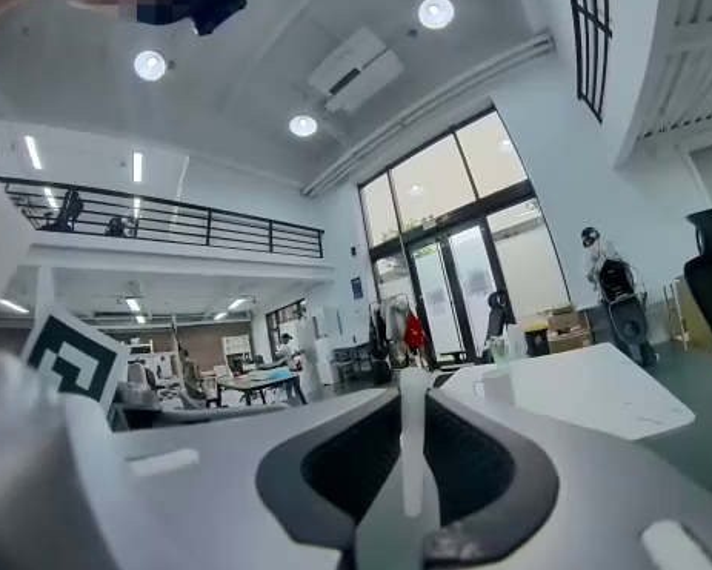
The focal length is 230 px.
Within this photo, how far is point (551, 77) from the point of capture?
6.426 ft

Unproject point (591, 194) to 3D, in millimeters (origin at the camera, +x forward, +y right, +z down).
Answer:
(1868, 2907, -1176)

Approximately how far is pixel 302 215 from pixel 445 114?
3.86 metres

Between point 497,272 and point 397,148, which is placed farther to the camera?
point 397,148

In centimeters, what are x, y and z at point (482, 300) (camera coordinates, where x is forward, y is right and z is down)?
(333.6, 199.1, 26.2)

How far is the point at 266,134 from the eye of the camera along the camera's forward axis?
195.03 inches

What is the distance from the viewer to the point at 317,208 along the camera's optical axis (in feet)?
19.61

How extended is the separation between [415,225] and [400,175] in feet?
4.03

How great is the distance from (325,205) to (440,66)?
13.298 ft

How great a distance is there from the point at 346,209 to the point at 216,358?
6.70m

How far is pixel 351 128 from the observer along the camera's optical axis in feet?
15.56

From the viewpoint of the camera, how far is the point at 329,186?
554.9 centimetres

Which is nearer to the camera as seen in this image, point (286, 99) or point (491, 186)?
point (491, 186)

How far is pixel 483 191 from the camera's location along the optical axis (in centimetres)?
323.6

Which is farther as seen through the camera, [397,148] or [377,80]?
[397,148]

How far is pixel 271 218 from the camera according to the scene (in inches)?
199.56

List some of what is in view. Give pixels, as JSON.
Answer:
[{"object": "thin white straw", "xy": [411, 447]}]

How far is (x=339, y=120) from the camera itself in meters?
4.52
